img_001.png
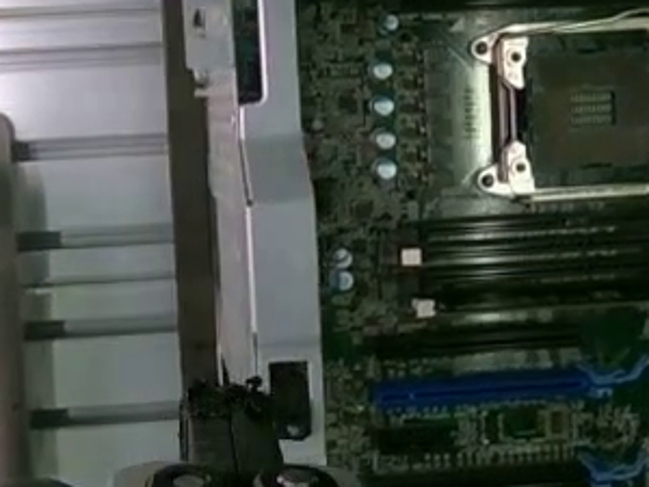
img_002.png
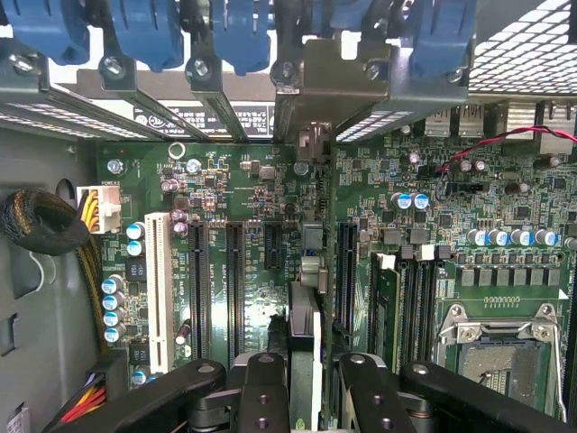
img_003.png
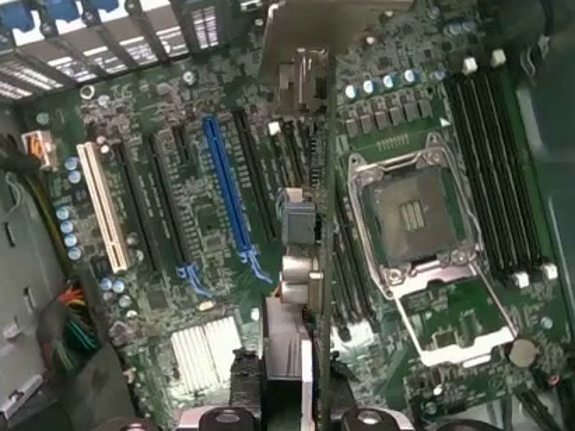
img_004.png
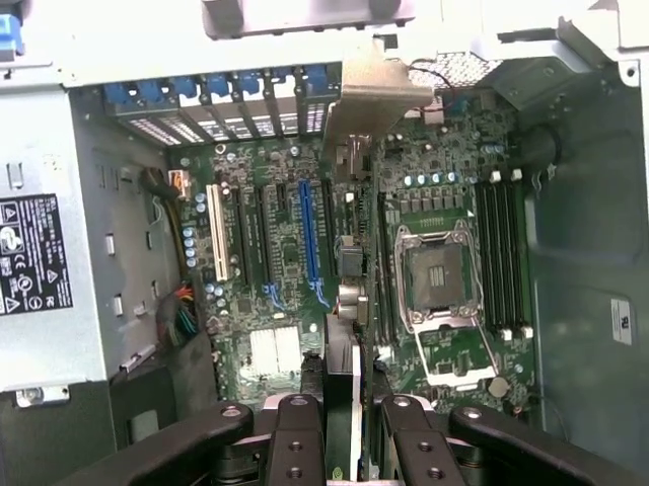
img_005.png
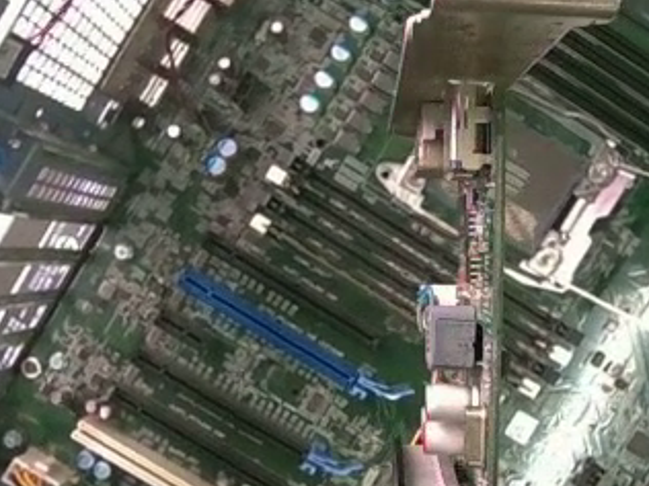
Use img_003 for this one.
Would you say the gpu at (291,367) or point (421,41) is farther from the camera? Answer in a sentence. As for the gpu at (291,367) and point (421,41), the farther away is point (421,41).
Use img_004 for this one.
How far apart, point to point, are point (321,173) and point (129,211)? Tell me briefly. The distance separating point (321,173) and point (129,211) is roughly 16.8 centimetres.
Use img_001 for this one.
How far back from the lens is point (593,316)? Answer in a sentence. The distance between the camera and point (593,316) comes out to 39.4 centimetres.
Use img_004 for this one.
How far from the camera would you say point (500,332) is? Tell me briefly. The distance from the camera to point (500,332) is 37.1 centimetres.
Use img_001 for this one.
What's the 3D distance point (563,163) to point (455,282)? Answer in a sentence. A string stretched from point (563,163) to point (455,282) would measure 6.9 centimetres.
